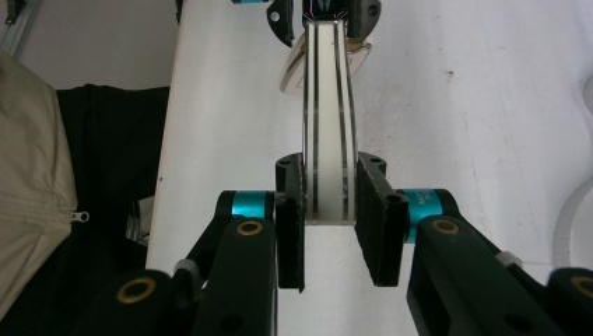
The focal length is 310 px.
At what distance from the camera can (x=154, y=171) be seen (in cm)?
42.0

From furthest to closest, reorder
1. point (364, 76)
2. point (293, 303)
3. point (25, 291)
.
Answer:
point (25, 291), point (364, 76), point (293, 303)

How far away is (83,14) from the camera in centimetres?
123.0

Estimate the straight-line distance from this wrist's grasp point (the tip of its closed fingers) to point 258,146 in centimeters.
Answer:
15.9

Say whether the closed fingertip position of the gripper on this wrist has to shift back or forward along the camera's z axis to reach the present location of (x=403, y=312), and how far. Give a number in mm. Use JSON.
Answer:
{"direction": "forward", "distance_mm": 104}

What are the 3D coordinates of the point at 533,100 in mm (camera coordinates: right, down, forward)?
(207, -59, 263)

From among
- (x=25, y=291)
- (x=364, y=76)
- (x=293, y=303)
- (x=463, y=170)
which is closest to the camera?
(x=293, y=303)

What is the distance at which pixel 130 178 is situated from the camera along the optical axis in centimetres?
41.2

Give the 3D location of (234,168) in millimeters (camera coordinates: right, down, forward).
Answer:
(-52, 1, 259)

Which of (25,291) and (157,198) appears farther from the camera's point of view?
(25,291)

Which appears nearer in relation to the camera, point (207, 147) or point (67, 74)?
point (207, 147)

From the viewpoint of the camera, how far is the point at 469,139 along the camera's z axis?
25.5 centimetres

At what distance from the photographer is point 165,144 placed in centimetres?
27.0

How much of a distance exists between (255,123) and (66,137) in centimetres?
28.6

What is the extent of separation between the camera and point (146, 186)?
0.43m

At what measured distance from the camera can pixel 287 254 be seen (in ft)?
0.24

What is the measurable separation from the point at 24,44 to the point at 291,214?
5.357 feet

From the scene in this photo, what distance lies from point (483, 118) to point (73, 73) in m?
1.37

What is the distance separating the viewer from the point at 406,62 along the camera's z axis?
11.12 inches

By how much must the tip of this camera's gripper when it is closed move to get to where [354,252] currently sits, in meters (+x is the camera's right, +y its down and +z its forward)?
(0.036, 0.058, 0.119)

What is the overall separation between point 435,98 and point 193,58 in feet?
0.76

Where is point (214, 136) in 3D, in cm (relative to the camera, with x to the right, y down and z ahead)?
(-7.2, -2.8, 26.9)

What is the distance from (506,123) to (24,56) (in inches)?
62.49

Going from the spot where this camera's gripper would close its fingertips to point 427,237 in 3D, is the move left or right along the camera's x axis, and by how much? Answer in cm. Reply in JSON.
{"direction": "right", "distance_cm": 1.8}

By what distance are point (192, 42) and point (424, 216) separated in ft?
0.99

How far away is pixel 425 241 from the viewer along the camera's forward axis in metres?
0.06

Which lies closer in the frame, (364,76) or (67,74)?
(364,76)
